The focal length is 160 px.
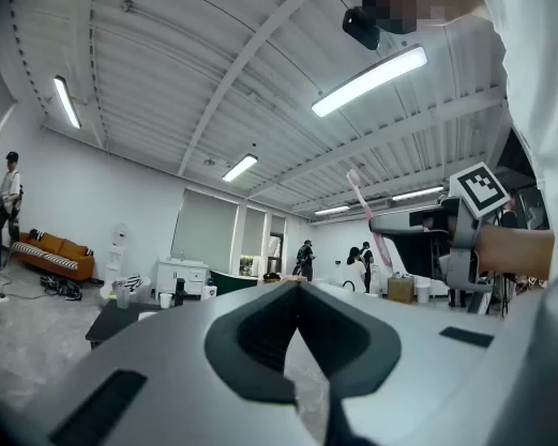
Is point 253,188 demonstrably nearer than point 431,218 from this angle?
No

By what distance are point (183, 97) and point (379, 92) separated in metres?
2.433

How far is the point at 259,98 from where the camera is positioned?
1633mm

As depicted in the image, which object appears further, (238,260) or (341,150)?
(238,260)

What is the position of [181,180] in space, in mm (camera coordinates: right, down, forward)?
(-2480, -1028, 3718)

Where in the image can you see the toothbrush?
(366, 214)

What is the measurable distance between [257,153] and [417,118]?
2597 millimetres

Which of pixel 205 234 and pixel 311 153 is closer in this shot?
pixel 311 153

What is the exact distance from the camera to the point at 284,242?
5469mm

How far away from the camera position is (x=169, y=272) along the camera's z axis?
2.927 metres

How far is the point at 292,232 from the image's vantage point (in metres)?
5.672

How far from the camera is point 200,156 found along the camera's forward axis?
2.974 meters

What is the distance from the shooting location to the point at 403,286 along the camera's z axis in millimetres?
3188

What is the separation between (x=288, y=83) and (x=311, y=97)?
0.320 metres

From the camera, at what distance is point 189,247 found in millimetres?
3776

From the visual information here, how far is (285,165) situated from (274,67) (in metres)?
1.934

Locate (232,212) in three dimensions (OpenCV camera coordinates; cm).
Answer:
(-132.8, -29.6, 460.2)

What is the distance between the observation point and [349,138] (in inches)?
83.66
